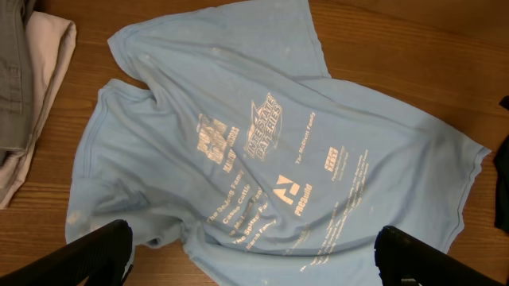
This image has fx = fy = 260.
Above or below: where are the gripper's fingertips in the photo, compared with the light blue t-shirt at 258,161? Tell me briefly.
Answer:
The gripper's fingertips appear below the light blue t-shirt at 258,161 in the photo.
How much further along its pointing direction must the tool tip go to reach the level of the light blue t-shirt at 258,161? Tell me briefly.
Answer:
The light blue t-shirt at 258,161 is 0.299 meters ahead.
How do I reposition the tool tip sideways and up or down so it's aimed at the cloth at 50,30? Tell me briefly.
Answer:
Correction is 0.269 meters to the left and 0.058 meters up.
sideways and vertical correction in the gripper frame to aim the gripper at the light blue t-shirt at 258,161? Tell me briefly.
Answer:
Move 0.005 meters to the right and 0.141 meters down.
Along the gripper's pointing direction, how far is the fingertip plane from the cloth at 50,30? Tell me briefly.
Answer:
Roughly 0.295 meters.
